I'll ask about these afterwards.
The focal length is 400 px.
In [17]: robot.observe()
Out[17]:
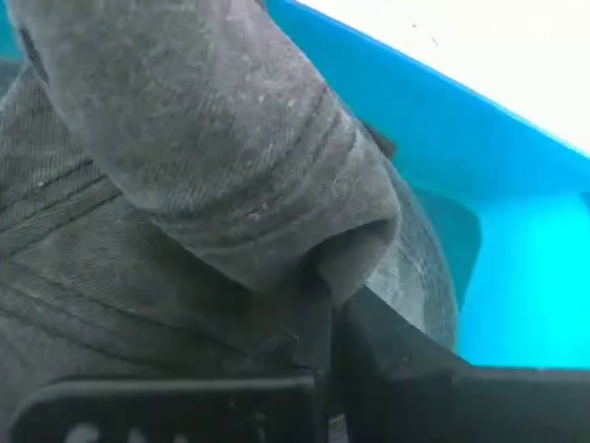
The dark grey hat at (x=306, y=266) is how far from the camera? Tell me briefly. Maybe 9.3 centimeters.
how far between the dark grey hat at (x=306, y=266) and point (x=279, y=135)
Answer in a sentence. They're about 3.1 centimeters apart.
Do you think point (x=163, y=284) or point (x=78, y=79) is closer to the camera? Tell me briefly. Going with point (x=78, y=79).
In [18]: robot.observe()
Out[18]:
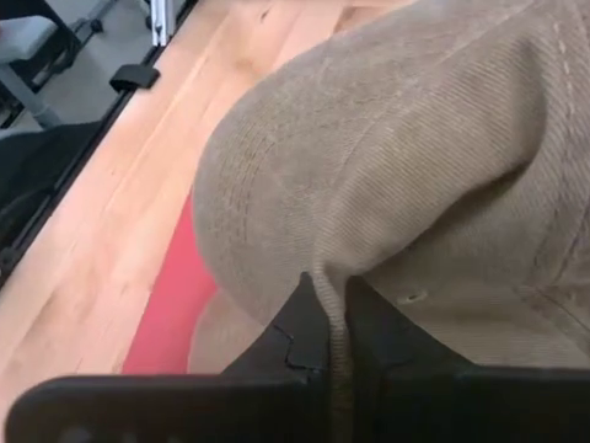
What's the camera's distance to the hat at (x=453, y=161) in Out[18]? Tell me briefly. Somewhere near 9.1 centimeters.
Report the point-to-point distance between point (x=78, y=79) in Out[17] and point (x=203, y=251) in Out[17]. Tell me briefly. About 4.2 centimeters, straight-line.
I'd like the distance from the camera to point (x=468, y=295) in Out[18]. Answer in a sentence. I'd say 10.8 centimeters.
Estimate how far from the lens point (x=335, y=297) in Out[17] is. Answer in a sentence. It's 8.7 centimeters away.
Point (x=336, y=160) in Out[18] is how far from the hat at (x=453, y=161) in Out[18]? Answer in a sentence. My estimate is 2.8 centimeters.
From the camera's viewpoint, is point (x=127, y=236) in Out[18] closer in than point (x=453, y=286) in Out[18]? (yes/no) no
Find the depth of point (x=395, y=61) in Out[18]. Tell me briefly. Depth: 10.1 centimeters.
